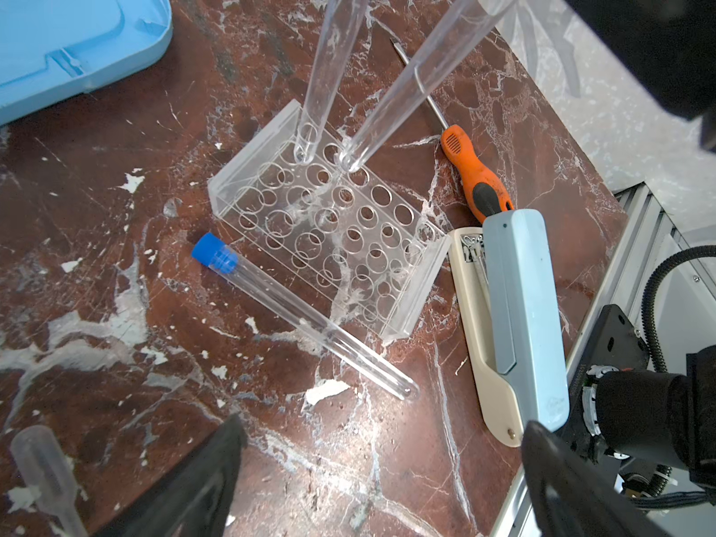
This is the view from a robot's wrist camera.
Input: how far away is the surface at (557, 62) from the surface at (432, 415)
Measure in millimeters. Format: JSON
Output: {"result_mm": 452}
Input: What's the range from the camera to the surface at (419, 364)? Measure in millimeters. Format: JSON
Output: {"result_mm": 215}
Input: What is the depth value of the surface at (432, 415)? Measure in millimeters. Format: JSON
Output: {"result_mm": 210}
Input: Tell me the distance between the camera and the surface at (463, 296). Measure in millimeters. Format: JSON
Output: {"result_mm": 231}
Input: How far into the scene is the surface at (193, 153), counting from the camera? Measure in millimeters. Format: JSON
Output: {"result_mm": 195}
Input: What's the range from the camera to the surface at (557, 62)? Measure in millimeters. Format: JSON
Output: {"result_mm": 385}
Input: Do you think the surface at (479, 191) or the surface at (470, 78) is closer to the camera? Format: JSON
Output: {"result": "surface at (479, 191)"}
